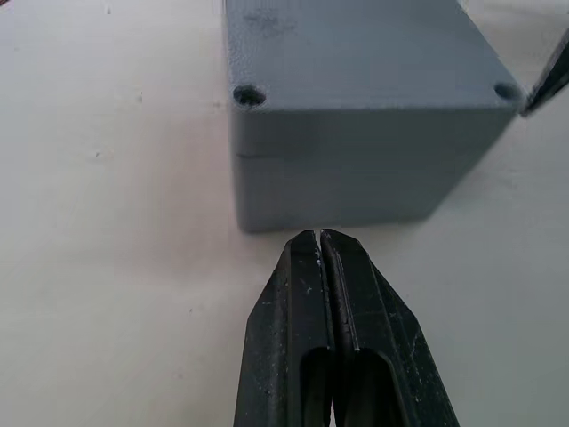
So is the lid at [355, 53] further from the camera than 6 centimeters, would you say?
yes
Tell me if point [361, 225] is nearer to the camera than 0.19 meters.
yes
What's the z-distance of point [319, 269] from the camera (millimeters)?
73 millimeters
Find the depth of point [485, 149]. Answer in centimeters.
9.9 centimeters
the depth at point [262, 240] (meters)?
0.119 meters
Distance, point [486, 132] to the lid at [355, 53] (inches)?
1.6 inches
